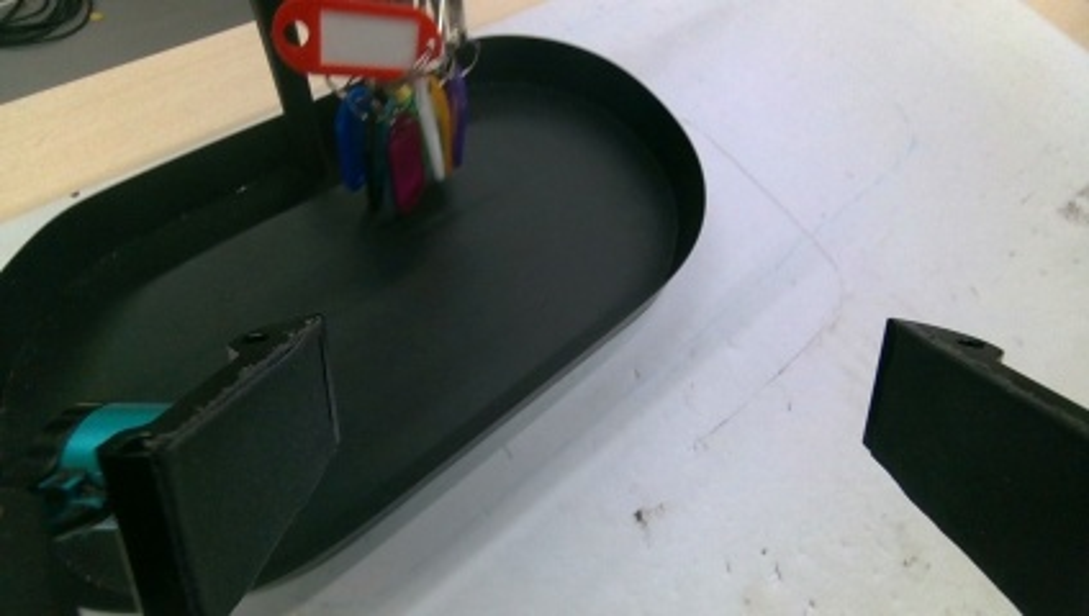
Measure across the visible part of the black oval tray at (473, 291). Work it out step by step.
Physical size ~ 15.7 cm
Edges: (244, 131), (447, 464)
Apparent size = sqrt((447 - 244)**2 + (464 - 131)**2) = 390 px
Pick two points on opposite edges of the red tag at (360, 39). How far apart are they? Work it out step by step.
Physical size ~ 4.6 cm
Edges: (273, 39), (440, 39)
Apparent size = 440 - 273 = 167 px
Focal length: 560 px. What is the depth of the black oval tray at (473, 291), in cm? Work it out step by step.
Distance from the camera = focal length * physical size / apparent size = 560 * 15.7 / 390 = 22.5 cm
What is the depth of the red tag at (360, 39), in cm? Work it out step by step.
Distance from the camera = focal length * physical size / apparent size = 560 * 4.6 / 167 = 15.4 cm
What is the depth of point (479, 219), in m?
0.260
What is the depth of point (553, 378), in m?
0.229
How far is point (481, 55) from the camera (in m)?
0.274
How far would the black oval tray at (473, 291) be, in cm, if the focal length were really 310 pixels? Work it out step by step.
Distance from the camera = focal length * physical size / apparent size = 310 * 15.7 / 390 = 12.5 cm
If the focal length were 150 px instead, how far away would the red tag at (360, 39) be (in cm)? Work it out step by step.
Distance from the camera = focal length * physical size / apparent size = 150 * 4.6 / 167 = 4.1 cm
